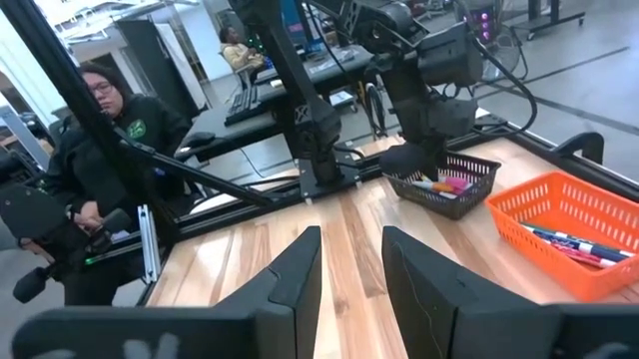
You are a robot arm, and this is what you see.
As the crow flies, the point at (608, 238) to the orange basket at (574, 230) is 0.03m.
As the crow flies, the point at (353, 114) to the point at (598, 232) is 3.42m.
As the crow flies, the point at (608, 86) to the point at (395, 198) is 2.95m.
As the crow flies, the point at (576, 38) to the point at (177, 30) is 4.66m.
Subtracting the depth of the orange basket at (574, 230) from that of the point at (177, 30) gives 3.64m.
